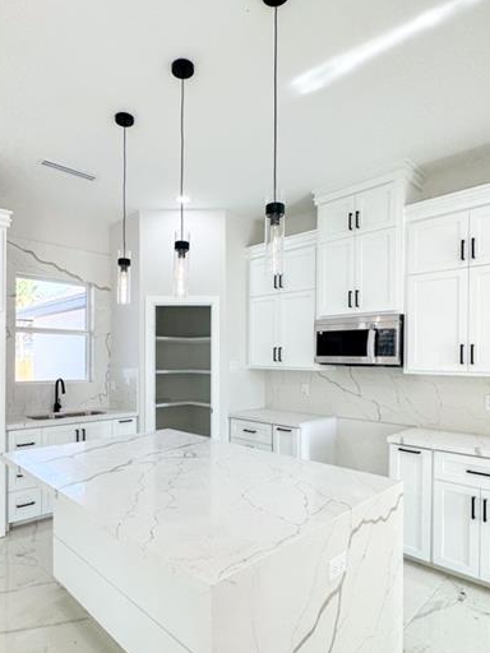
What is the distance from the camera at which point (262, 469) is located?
193cm

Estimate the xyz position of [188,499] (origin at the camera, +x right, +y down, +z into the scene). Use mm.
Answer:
(-219, 660, 1504)

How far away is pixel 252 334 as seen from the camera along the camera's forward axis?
435 cm

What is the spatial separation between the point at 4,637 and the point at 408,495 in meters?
2.58

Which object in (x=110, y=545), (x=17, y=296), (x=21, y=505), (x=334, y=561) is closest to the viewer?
(x=334, y=561)

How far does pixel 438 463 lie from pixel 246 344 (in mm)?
2174

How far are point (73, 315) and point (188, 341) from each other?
126cm

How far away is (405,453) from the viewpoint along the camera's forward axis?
2924mm

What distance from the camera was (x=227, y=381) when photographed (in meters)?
4.21

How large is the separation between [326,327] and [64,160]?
8.10 ft

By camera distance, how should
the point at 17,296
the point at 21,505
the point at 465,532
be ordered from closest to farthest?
1. the point at 465,532
2. the point at 21,505
3. the point at 17,296

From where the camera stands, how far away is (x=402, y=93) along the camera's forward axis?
2516 mm

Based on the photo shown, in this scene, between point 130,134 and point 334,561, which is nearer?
point 334,561

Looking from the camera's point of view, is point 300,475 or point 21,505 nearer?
point 300,475

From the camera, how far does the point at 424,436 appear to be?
3.00 meters

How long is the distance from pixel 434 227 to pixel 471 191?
299mm

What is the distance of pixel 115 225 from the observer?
14.8 feet

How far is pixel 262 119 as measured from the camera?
2.72m

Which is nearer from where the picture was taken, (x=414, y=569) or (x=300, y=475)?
(x=300, y=475)

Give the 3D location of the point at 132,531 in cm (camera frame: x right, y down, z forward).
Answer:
(-35, 63, 119)

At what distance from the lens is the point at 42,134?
2.78 metres

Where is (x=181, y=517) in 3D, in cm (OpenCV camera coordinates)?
(-22, 65, 133)

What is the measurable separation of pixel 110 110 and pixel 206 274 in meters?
1.91
